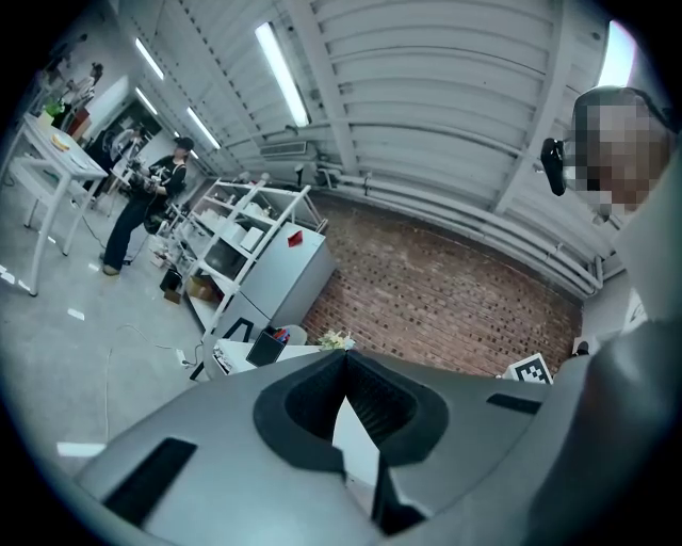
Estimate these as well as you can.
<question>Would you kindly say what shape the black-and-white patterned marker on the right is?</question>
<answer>It is square.</answer>
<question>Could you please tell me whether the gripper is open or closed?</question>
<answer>The gripper looks partly open, with a gap between its dark jaws that narrows to a point at the far end.</answer>
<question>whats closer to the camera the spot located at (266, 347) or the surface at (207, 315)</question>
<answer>spot located at (266, 347)</answer>
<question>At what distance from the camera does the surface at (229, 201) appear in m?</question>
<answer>2.18</answer>
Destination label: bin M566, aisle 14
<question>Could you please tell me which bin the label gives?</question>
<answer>The label gives bin M566.</answer>
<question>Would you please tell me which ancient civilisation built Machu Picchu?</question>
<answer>The Inca</answer>
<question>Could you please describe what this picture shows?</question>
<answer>It is a fisheye view from a gripper in a workshop-like room with a brick wall, a white ribbed ceiling with strip lights, shelves and tables, a few people in the background on the left, and a person with a blurred face close by on the right.</answer>
